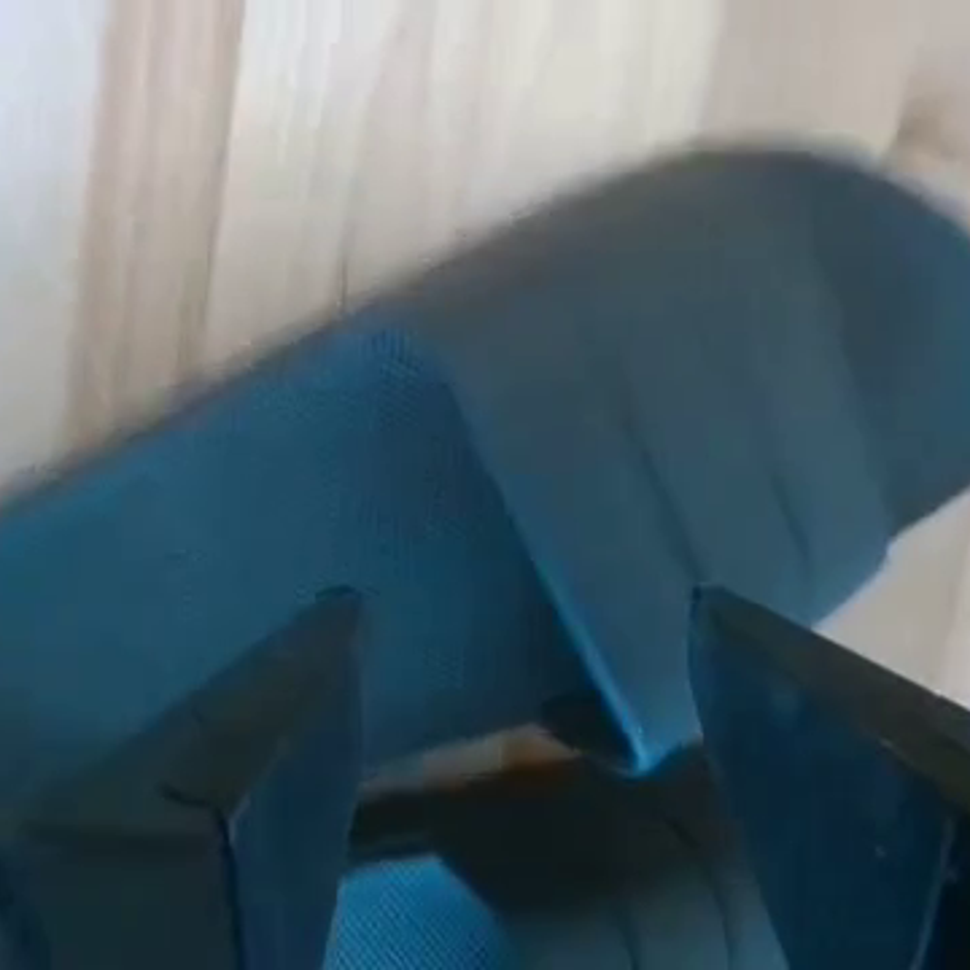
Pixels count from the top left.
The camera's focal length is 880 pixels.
Aiming the tool tip at the strap seen at (642, 486) without moving forward requires 17 mm right and 8 mm up.
For the fingers to line up with the black slide seen at (416, 486), the hand should shift 19 mm left.
Along the gripper's pointing direction, the strap seen at (642, 486) lies ahead of the fingertips by 31 mm.
In the pointing direction, the distance still to close between the jaws and the black slide seen at (416, 486) is 53 mm.
